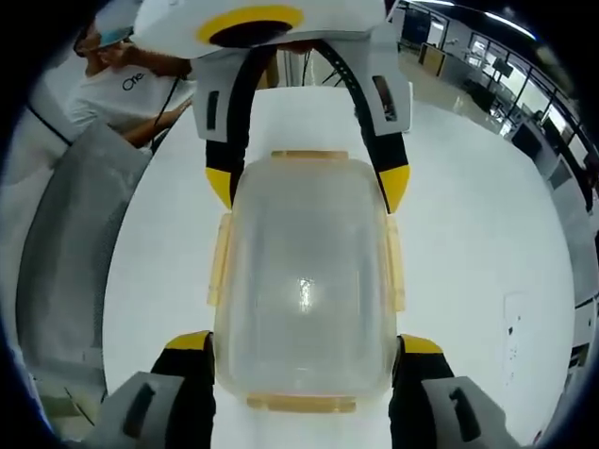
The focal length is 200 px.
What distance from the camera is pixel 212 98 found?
0.097 m

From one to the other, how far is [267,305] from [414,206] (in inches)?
7.98

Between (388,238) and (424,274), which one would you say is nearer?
(388,238)

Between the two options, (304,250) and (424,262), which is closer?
(304,250)

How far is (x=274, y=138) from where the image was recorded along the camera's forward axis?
0.914 ft

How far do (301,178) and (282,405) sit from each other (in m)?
0.164

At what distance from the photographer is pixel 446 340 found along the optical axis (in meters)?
0.139

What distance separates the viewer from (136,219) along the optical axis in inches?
9.04

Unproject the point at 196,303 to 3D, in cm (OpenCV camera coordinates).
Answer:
(-10.7, 7.9, 17.4)

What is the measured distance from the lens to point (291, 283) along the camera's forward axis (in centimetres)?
12.3

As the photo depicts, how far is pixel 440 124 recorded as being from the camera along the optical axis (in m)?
0.308

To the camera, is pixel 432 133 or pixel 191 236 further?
pixel 432 133

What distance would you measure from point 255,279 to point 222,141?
0.096 meters

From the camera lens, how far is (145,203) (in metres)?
0.242

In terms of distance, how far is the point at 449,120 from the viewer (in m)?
0.324

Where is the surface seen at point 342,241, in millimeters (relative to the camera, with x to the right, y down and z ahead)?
(30, 12, 133)

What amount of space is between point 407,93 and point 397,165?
4.8cm

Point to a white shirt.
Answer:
(125, 88)
